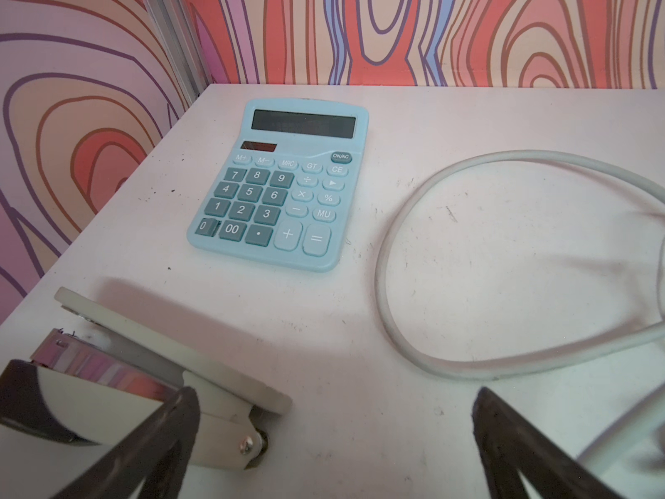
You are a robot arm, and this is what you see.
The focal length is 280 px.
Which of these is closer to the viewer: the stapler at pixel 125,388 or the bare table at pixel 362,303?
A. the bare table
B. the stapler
B.
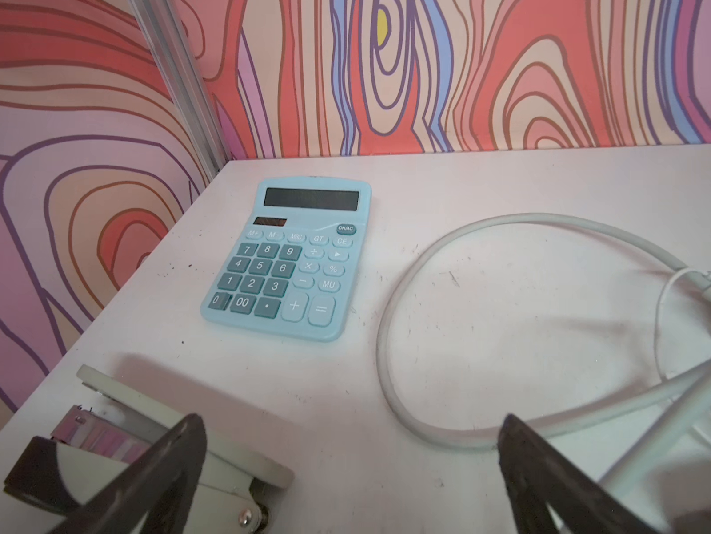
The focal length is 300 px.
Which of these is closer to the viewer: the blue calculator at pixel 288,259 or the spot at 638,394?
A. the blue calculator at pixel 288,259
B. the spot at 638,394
B.
